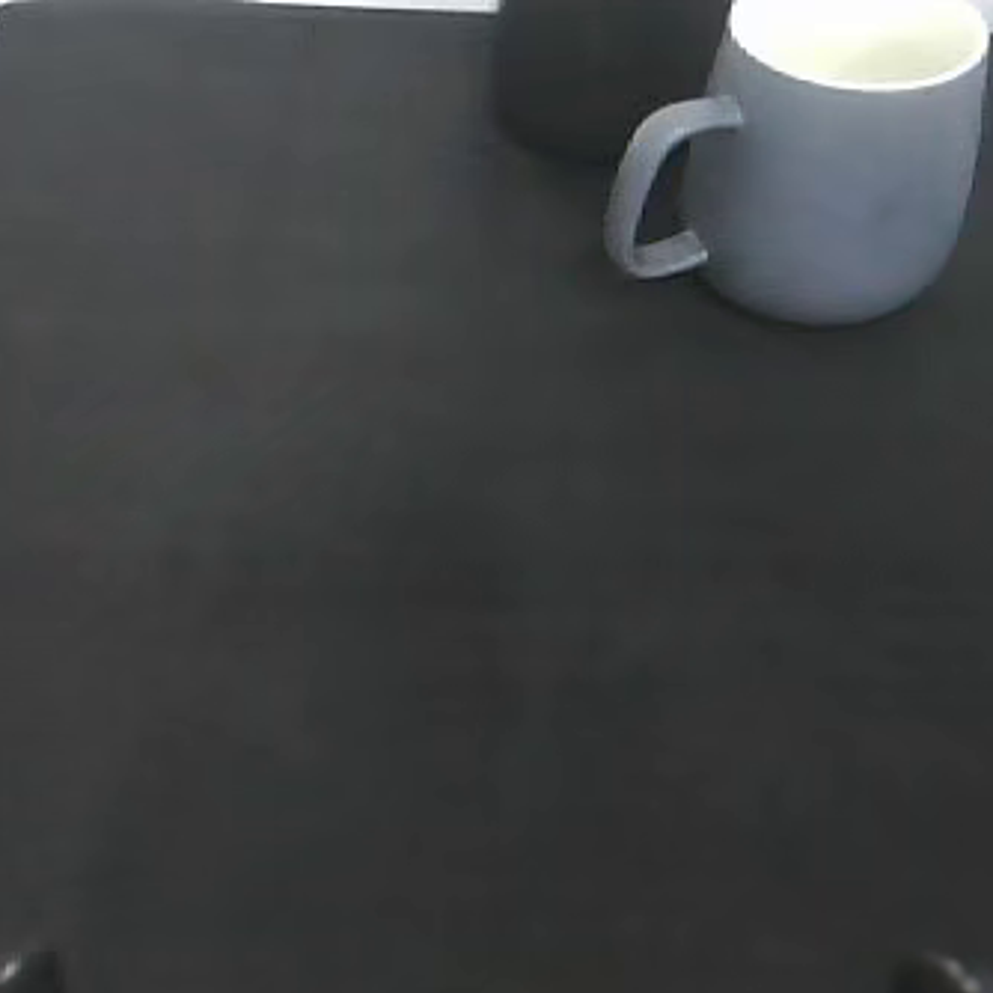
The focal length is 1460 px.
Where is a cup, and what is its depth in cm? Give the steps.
Location: (833, 132)
Endpoints: (646, 119), (970, 178)
Size in the image = sqrt((970 - 646)^2 + (178 - 119)^2) = 329 px
True size: about 10.3 cm
Distance from the camera = focal length * true size / size in the image = 1460 * 10.3 / 329 = 45.7 cm
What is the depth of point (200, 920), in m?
0.326
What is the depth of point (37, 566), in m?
0.402
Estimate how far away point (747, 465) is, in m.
0.428
